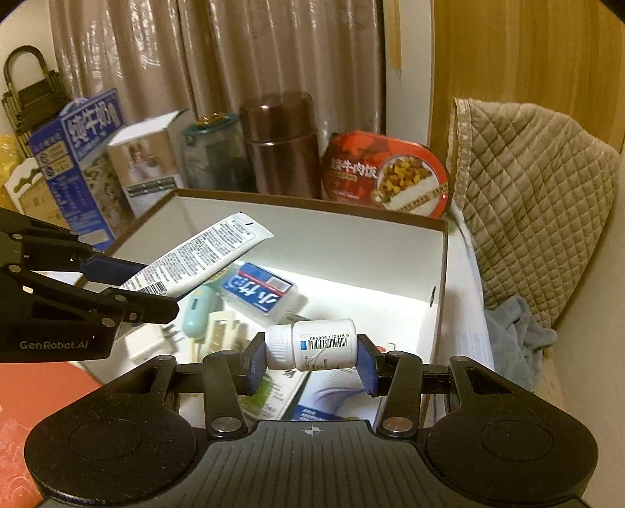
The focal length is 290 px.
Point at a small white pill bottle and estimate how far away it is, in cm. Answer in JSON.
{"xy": [304, 346], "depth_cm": 12.5}
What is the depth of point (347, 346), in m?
0.125
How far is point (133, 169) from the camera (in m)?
0.426
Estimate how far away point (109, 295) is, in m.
0.124
